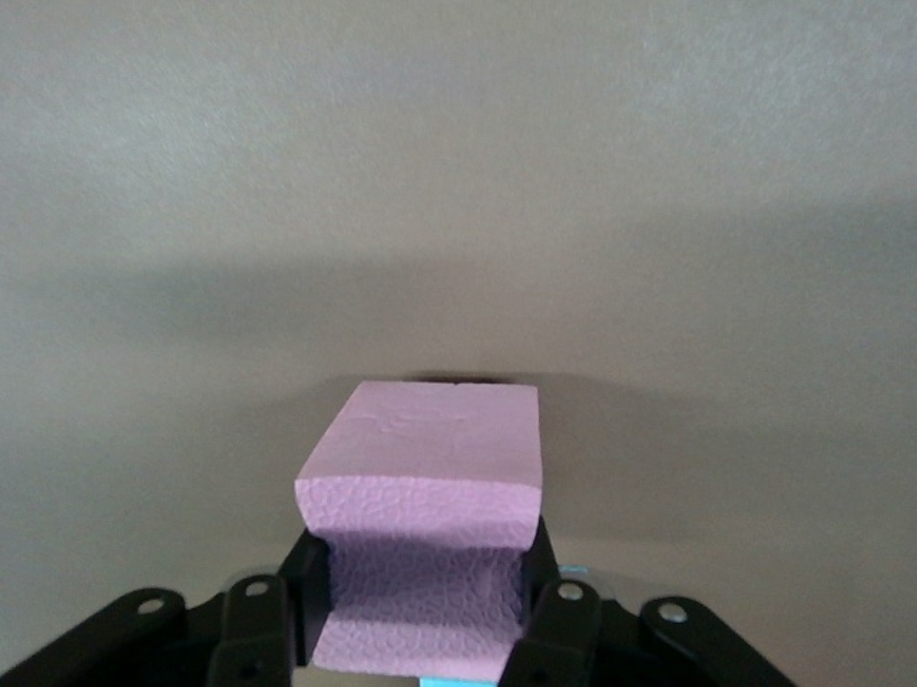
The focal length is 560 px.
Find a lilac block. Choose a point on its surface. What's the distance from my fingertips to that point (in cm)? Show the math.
Where the fingertips would meet: at (428, 559), depth ≈ 16.4 cm
Lilac block: at (419, 485), depth ≈ 13.2 cm
Forward = object depth − fingertip depth = 13.2 − 16.4 = -3.2 cm
Right of the fingertips ≈ 0.0 cm
Down from the fingertips ≈ -3.0 cm
Distance = √(forward² + right² + down²) = √((-3.2)² + 0.0² + (-3.0)²) = 4.4 cm
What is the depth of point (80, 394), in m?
0.226
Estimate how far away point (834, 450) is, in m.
0.199
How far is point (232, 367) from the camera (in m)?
0.215
